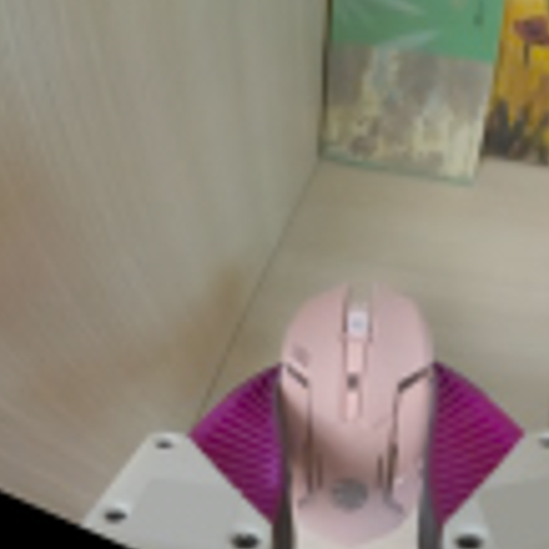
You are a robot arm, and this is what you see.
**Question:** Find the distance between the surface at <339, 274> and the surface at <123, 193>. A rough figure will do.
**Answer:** 22 centimeters

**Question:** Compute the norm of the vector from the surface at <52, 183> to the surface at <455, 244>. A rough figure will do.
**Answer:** 33 centimeters

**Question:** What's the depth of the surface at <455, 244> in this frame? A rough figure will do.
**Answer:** 37 centimeters

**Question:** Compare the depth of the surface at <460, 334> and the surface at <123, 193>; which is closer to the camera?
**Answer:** The surface at <123, 193>

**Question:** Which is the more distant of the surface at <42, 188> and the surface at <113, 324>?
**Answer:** The surface at <113, 324>

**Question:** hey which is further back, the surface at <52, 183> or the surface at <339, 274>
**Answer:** The surface at <339, 274>

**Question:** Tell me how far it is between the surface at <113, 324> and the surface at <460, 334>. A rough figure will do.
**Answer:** 24 centimeters

